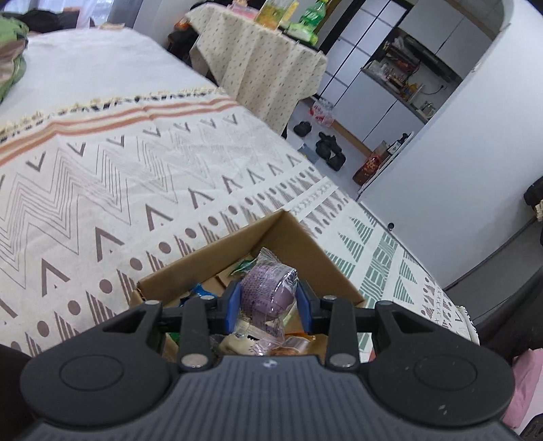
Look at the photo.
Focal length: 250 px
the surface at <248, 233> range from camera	10 inches
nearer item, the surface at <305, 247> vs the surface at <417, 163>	The surface at <305, 247>
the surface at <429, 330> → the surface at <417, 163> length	60 inches
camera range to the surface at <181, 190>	15 inches
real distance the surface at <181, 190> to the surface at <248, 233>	7 inches
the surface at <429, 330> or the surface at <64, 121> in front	The surface at <429, 330>
